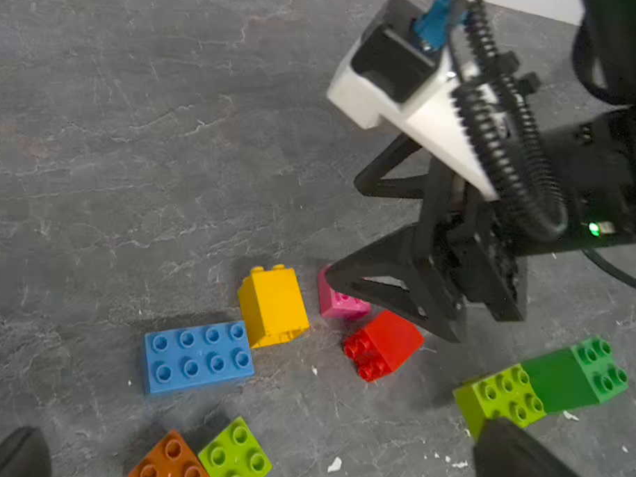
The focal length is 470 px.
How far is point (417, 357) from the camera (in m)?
0.357
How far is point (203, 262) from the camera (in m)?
0.331
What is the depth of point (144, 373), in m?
0.282
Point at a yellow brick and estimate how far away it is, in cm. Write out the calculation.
Location: (269, 293)
Endpoints: (242, 311), (301, 296)
Size in the image = √((301 − 242)² + (311 − 296)²) = 61 px
Physical size ≈ 4.0 cm
Distance = focal length × physical size ÷ size in the image = 470 × 4.0 ÷ 61 = 30.8 cm
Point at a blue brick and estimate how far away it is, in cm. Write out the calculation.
Location: (199, 356)
Endpoints: (147, 364), (248, 348)
Size in the image = √((248 − 147)² + (364 − 348)²) = 102 px
Physical size ≈ 6.1 cm
Distance = focal length × physical size ÷ size in the image = 470 × 6.1 ÷ 102 = 28.1 cm
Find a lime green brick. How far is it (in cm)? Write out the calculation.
Location: (495, 397)
Endpoints: (463, 415), (534, 391)
Size in the image = √((534 − 463)² + (415 − 391)²) = 75 px
Physical size ≈ 5.1 cm
Distance = focal length × physical size ÷ size in the image = 470 × 5.1 ÷ 75 = 32.0 cm
